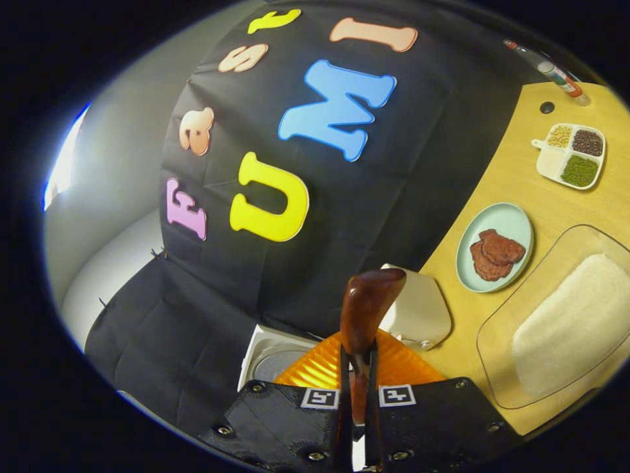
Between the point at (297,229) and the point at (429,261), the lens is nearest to the point at (429,261).
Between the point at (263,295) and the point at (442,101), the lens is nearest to the point at (442,101).
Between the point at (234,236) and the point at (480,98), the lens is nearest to the point at (480,98).
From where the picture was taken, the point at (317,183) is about 662 mm away.
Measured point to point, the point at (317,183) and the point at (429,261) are 467 mm apart.
